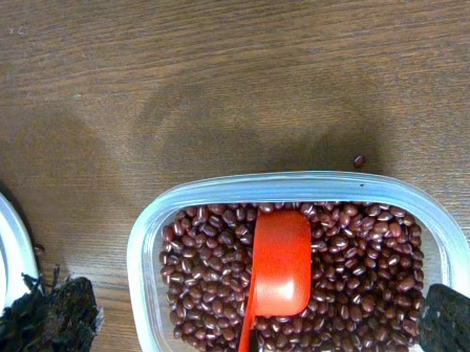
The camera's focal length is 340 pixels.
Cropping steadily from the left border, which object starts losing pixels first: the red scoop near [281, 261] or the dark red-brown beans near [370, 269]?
the red scoop
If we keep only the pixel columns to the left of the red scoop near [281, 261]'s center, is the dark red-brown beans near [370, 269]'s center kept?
no
